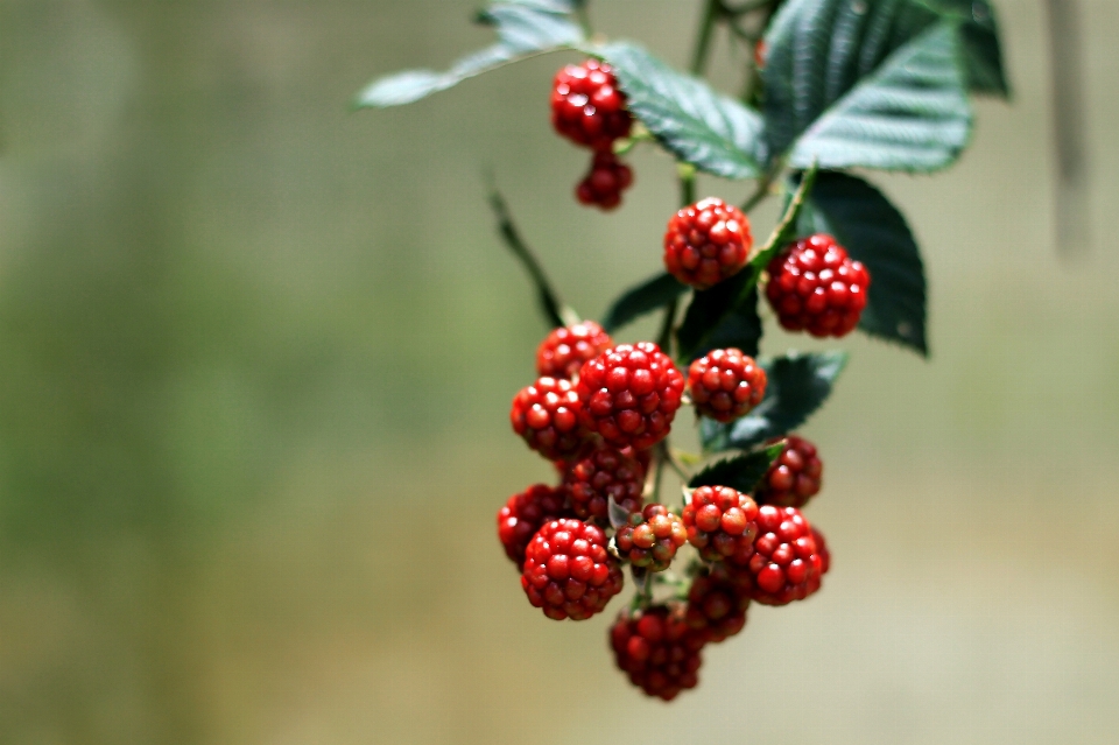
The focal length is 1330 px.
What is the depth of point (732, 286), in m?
0.175
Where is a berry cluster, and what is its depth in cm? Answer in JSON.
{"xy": [633, 423], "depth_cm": 16.3}
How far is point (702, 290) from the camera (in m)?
0.178
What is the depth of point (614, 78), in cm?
19.1
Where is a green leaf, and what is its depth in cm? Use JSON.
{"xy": [875, 251], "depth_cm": 19.6}
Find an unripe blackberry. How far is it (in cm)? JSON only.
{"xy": [817, 287], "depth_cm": 17.6}
